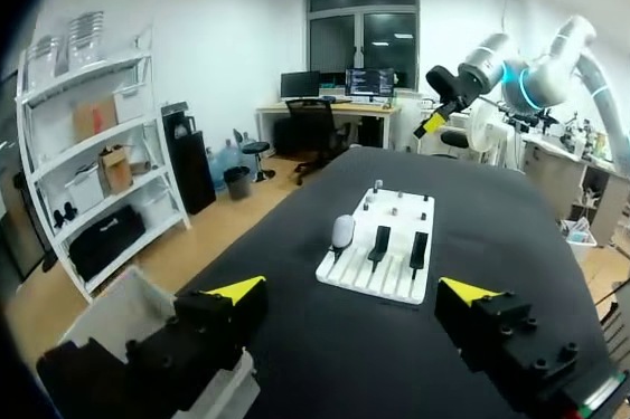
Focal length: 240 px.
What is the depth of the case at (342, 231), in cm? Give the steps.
Actual size: about 5.4 cm
Edge pixels: (340, 249), (345, 214)
Size in pixels = sqrt((345 - 340)^2 + (249 - 214)^2) = 35 px
Depth = focal length * actual size / size in pixels = 240 * 5.4 / 35 = 37.0 cm
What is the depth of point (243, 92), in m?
2.401
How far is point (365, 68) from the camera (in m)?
2.419
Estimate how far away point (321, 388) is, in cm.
17.9
